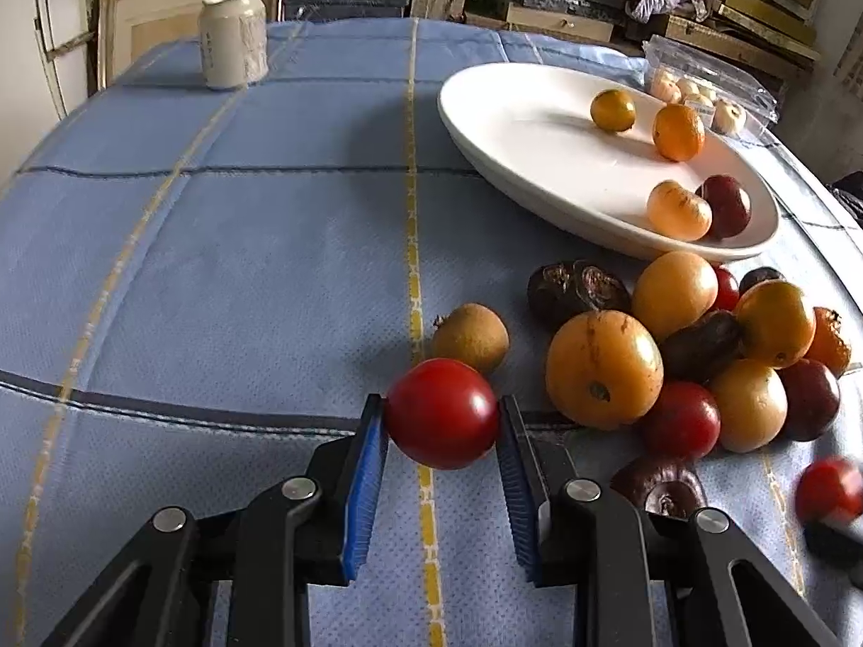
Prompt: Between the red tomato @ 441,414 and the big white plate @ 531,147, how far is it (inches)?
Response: 9.4 inches.

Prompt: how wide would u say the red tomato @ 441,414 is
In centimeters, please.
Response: 3.0 centimeters.

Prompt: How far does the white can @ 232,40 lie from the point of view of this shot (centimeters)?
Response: 30.2 centimeters.

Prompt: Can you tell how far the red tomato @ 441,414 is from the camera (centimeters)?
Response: 10.8 centimeters.

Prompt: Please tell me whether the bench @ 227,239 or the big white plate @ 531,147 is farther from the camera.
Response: The big white plate.

